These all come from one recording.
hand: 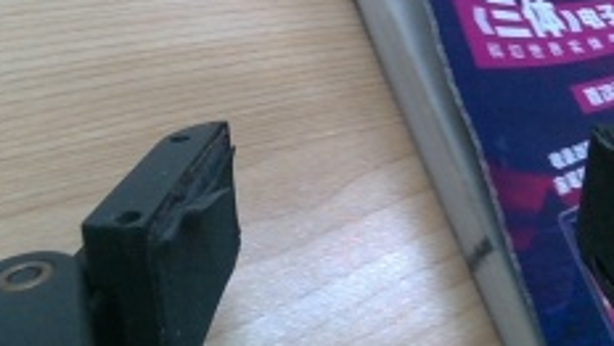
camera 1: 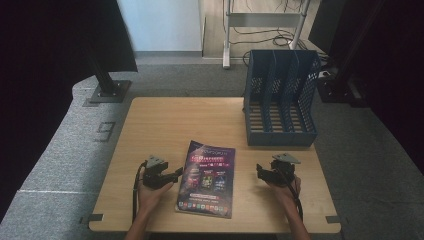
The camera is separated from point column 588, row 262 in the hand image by 4 inches.
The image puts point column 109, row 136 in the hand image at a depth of 6 inches.
